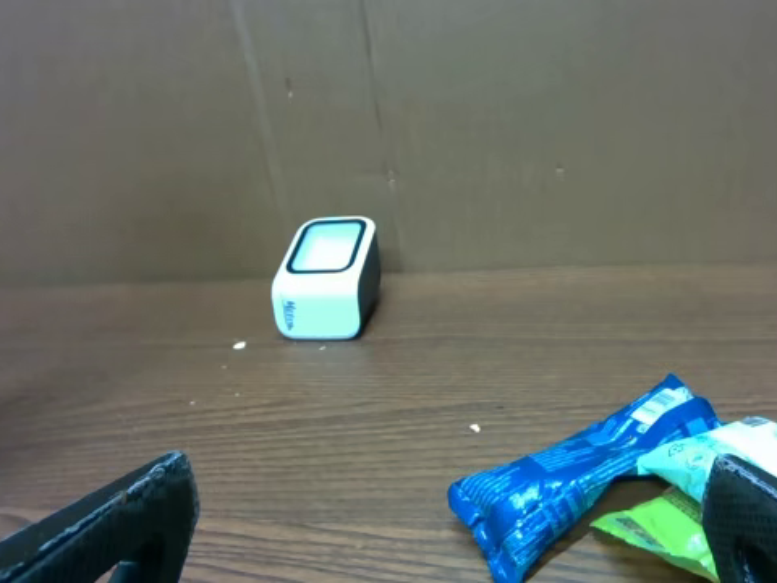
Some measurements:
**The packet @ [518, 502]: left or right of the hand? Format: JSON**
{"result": "right"}

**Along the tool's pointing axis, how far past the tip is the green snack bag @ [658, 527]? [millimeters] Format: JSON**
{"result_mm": 131}

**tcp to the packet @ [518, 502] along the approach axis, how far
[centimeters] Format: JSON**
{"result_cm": 13.7}

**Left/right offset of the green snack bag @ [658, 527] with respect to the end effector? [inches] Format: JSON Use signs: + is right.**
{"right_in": 4.4}

